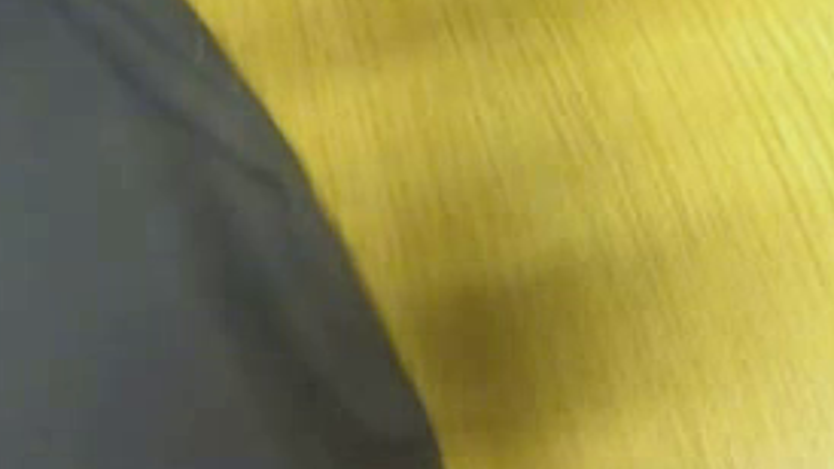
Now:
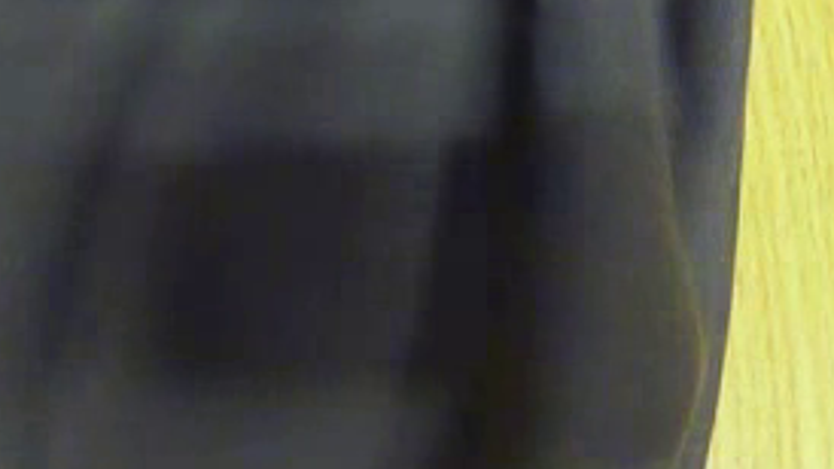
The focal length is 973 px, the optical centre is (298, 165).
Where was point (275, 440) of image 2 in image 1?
out of view
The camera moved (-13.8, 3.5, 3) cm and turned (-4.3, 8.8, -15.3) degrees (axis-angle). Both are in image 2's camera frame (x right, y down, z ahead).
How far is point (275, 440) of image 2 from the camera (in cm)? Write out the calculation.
Same point in image 1: out of view, so can't triangulate
Depth ≈ 13.9 cm
